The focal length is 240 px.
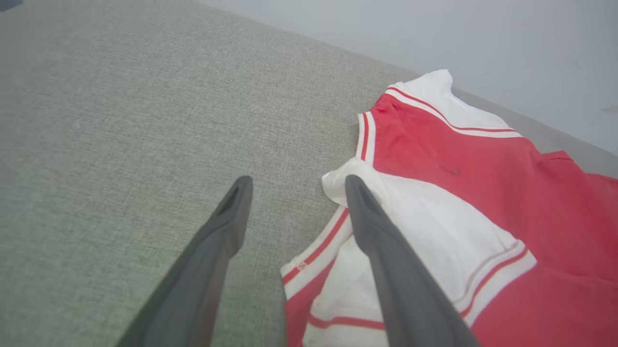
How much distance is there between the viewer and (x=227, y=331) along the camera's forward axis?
4.55 inches

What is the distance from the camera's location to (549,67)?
1.620 ft

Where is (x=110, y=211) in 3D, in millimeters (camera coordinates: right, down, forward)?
(-112, 26, 132)

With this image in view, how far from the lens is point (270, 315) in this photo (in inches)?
4.88

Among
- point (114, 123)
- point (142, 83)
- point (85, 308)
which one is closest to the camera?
point (85, 308)

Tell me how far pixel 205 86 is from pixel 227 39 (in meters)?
0.100

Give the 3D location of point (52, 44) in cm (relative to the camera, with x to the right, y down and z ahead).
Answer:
(-23.3, -11.1, 20.2)

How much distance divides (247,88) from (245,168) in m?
0.092

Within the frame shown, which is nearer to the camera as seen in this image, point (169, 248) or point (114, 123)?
point (169, 248)

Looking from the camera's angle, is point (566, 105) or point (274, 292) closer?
point (274, 292)

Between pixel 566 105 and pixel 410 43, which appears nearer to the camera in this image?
pixel 410 43

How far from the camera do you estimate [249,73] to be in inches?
9.41

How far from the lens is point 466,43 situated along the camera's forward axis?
0.484 meters

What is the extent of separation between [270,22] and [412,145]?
43.8 cm

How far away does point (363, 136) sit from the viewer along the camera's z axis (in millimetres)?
204

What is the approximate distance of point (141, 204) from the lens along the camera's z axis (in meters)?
0.138

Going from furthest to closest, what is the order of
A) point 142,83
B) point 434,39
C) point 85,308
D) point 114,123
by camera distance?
1. point 434,39
2. point 142,83
3. point 114,123
4. point 85,308

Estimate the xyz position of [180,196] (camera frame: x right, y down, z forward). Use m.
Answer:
(-0.079, 0.019, 0.147)

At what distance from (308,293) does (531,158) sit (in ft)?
0.856

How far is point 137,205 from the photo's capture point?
0.137 m

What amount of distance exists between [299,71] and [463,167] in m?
0.195

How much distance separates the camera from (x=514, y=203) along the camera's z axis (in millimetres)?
205

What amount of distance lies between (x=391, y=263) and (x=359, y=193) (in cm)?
3.0
